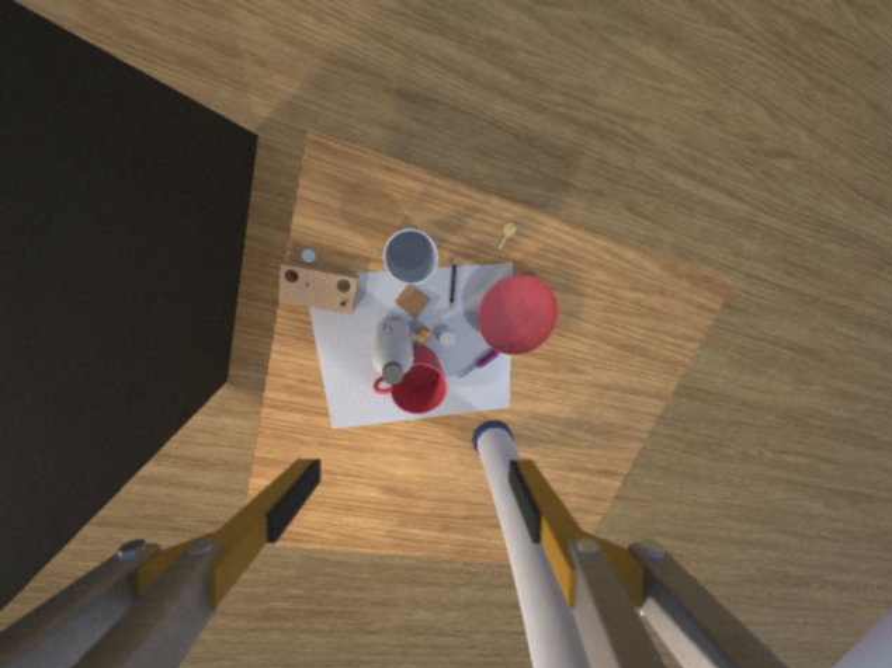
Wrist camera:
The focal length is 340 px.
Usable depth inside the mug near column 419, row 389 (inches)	4 inches
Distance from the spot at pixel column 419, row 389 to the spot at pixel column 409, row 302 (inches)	7 inches
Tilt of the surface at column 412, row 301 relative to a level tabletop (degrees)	20°
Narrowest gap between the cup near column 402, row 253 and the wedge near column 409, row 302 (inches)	1 inch
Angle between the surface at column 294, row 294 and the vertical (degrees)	90°
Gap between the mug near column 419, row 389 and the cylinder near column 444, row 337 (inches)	1 inch
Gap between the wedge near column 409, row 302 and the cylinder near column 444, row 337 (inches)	2 inches
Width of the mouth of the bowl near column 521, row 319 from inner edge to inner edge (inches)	6 inches
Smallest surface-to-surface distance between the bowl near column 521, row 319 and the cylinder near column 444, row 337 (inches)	2 inches
